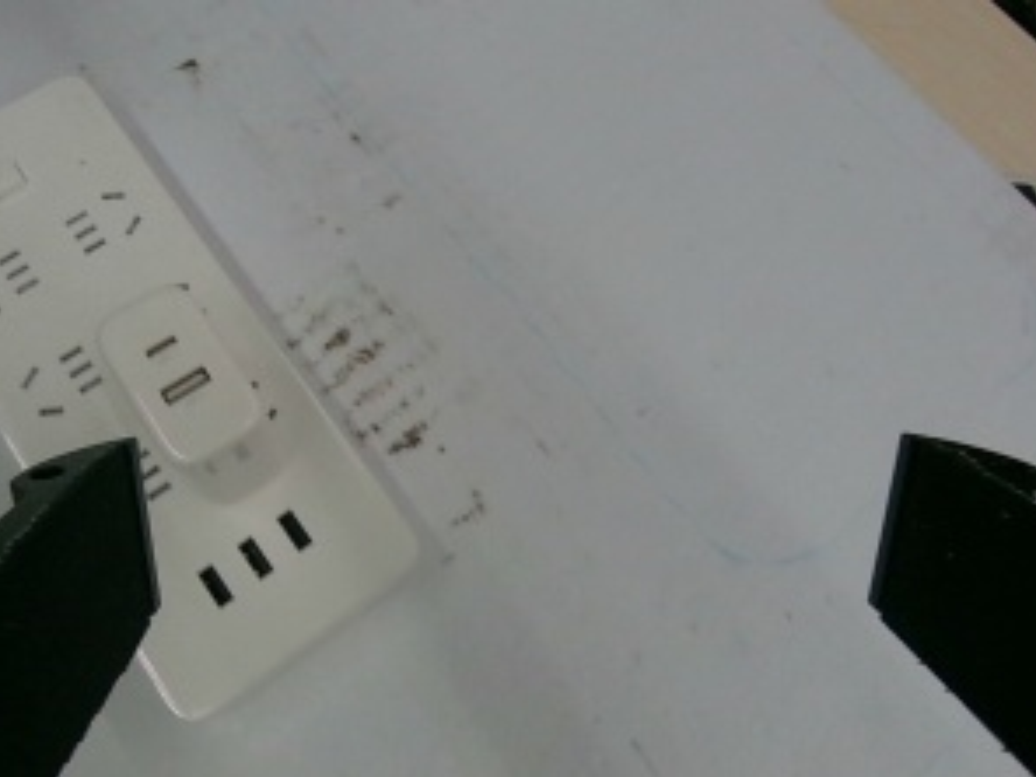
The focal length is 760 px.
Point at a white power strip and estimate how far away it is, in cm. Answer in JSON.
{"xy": [106, 341], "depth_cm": 23.8}
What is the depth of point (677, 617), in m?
0.254
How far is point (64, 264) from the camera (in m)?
0.250
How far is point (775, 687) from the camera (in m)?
0.249
